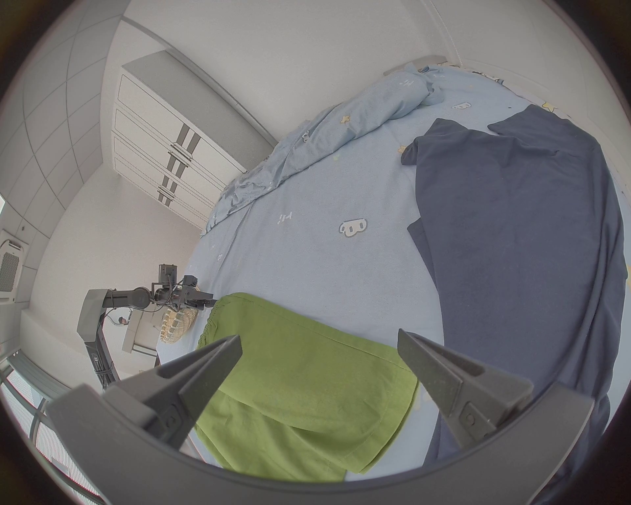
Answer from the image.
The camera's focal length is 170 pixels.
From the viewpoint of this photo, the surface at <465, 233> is 157 millimeters away.
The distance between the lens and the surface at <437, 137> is 207 millimeters.
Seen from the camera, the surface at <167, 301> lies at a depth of 370 millimeters.
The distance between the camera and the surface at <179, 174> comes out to 1348 millimeters.
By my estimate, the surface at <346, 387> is 155 millimeters from the camera.
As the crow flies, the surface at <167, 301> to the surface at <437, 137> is 707 millimeters.
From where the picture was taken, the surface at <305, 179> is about 506 millimeters away.
